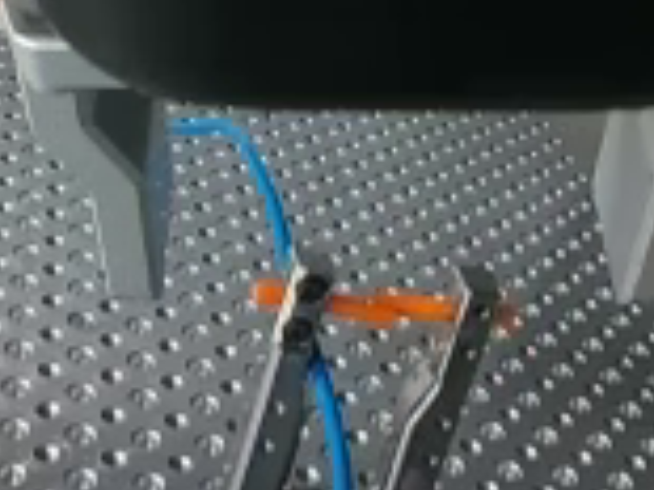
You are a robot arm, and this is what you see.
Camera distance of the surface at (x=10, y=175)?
I'd estimate 51.1 cm.
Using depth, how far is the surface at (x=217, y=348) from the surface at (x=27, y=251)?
My estimate is 8.4 cm.
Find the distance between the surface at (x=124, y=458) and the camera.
38.6 cm from the camera.
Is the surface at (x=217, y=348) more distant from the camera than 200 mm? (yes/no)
Yes.
